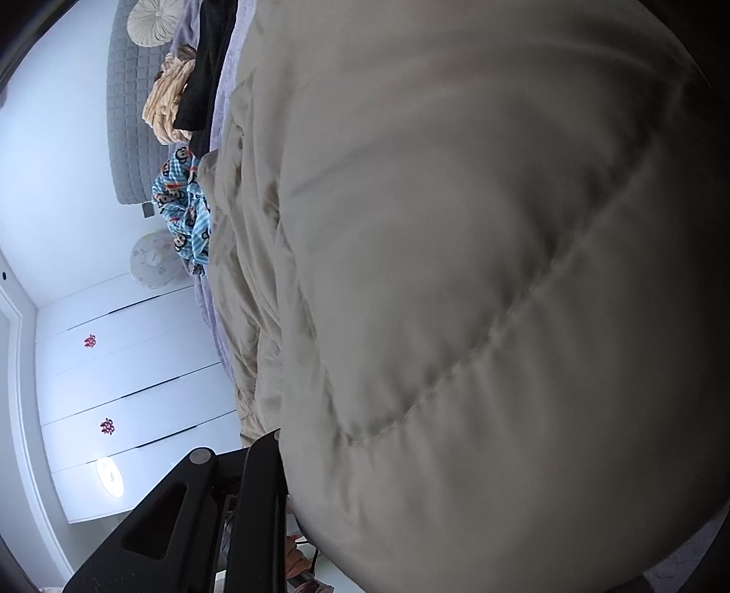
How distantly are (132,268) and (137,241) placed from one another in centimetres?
23.4

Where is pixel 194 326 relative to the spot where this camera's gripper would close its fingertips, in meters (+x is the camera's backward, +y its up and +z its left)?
(-1.828, -0.072, 1.283)

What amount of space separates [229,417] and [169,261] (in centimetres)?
125.8

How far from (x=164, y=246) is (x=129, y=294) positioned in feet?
1.793

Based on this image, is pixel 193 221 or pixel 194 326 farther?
pixel 194 326

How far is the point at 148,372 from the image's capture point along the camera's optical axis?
5.256ft

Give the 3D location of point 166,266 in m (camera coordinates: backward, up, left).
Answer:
(-1.780, 0.356, 1.464)

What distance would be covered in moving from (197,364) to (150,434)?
2.131 ft

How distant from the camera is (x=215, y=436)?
1592 millimetres

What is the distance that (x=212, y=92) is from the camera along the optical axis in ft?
1.212

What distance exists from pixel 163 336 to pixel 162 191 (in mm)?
1554

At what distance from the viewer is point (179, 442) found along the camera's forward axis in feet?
4.803

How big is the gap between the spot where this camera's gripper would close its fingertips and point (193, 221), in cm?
80.5

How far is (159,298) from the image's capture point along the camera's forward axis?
1936mm

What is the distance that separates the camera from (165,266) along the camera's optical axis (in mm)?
1780

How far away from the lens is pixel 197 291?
1107 millimetres

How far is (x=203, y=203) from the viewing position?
585mm

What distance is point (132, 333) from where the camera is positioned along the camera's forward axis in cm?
167.6

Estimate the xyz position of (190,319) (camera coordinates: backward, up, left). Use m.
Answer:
(-1.977, -0.049, 1.336)

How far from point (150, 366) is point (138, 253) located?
87.5 centimetres

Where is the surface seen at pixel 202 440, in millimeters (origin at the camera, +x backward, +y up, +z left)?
(-1539, -856, 1037)
